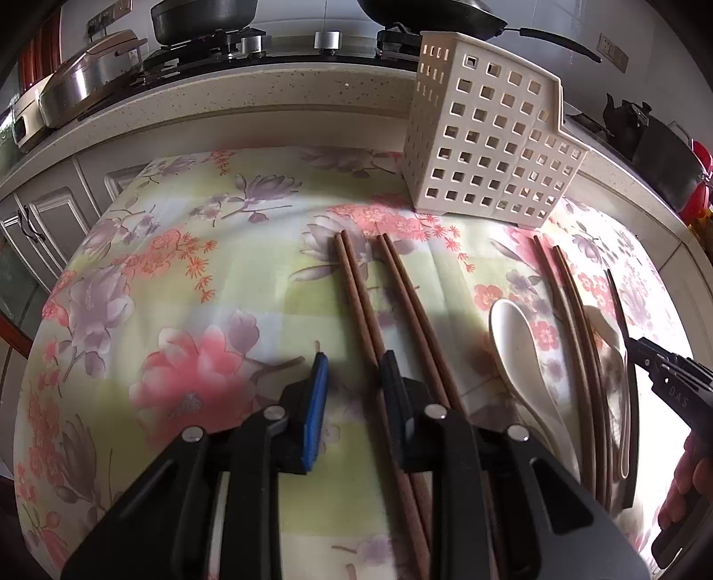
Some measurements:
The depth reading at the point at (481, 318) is sixteen centimetres.
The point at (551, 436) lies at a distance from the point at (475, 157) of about eighteen centimetres.
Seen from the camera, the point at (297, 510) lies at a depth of nine centimetres.
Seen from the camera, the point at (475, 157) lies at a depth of sixteen centimetres.
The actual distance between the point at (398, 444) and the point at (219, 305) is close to twelve centimetres.
